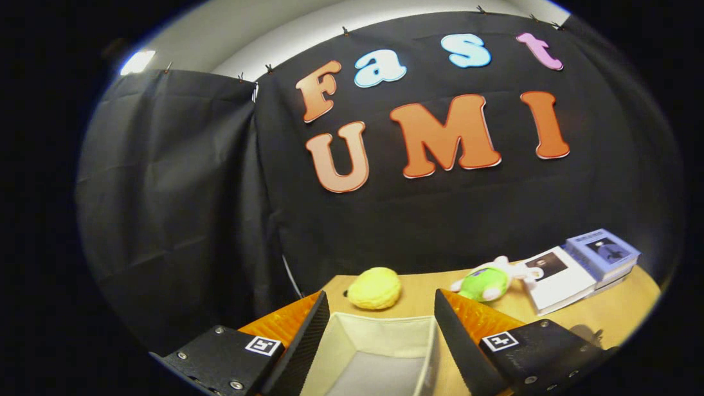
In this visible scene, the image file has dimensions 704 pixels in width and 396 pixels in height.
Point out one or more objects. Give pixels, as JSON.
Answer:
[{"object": "wooden table", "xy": [613, 323]}, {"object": "white booklet", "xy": [559, 278]}, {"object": "pale fabric storage box", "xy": [413, 377]}]

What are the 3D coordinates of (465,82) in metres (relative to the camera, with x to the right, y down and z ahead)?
(0.397, -0.503, 0.587)

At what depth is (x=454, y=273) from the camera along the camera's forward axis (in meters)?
0.604

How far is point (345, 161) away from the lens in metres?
0.869

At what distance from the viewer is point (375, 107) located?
771mm

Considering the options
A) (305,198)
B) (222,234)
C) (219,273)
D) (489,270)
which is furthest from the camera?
(305,198)

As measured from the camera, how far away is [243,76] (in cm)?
123.1

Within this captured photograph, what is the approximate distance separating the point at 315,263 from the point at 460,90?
1101 millimetres

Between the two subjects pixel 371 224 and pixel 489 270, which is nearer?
pixel 489 270

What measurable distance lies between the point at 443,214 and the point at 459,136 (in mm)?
327

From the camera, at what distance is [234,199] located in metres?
0.900

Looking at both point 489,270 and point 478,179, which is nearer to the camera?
point 489,270

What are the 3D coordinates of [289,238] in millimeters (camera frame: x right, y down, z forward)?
(-336, 239, 1070)

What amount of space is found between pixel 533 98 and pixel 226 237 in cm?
140.0

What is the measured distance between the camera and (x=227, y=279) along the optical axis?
29.12 inches

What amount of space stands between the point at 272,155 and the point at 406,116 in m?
0.707

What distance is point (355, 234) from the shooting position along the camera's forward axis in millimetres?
898

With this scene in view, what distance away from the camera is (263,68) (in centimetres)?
112.8
